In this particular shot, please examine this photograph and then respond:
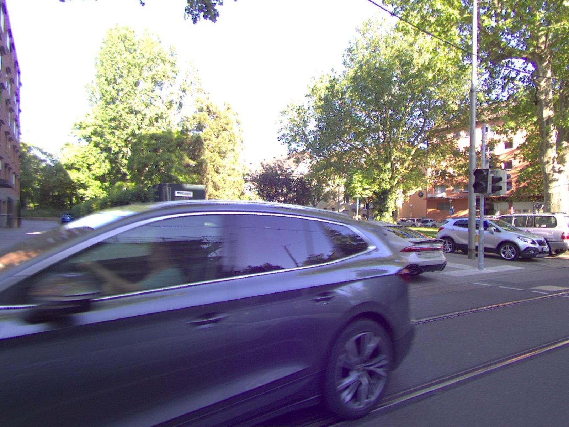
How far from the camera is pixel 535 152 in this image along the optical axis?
733 inches

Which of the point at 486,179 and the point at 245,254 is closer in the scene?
the point at 245,254

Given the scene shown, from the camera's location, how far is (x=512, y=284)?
8.08 meters

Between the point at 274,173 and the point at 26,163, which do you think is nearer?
the point at 274,173

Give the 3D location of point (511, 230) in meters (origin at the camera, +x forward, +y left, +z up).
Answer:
(14.04, -8.91, -0.65)

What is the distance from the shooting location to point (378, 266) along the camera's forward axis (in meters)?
2.92

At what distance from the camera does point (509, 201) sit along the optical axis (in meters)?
51.6

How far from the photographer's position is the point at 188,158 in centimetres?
3874

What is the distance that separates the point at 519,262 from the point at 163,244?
1398cm

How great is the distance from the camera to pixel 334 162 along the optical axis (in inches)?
1764

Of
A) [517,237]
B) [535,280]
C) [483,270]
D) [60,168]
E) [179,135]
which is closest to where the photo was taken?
[535,280]

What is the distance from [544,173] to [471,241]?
814 cm

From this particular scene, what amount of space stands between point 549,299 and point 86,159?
78.1 metres

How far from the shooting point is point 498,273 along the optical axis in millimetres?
10037

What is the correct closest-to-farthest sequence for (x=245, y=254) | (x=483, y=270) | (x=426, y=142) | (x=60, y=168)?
(x=245, y=254) < (x=483, y=270) < (x=426, y=142) < (x=60, y=168)

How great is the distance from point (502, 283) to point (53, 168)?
74.5 m

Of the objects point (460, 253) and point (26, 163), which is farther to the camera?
point (26, 163)

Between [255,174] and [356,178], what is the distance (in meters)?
23.9

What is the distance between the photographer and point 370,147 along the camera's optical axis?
47.3 meters

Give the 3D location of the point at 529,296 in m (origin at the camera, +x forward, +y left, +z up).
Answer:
(6.91, -4.74, -1.55)

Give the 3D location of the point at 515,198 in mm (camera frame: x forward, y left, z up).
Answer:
(50903, -32944, 1999)

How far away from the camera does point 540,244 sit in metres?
13.7

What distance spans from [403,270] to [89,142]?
76071 millimetres
